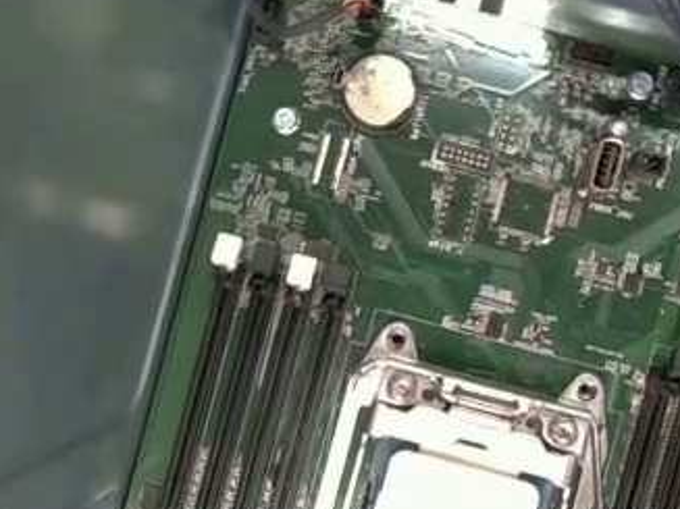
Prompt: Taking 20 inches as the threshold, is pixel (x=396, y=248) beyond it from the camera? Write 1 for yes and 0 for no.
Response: 0

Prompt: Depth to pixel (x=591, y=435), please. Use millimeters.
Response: roughly 223 millimeters

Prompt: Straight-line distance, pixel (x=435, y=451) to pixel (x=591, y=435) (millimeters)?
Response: roughly 43 millimeters

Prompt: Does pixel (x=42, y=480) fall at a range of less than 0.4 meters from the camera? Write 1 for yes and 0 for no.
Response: 1

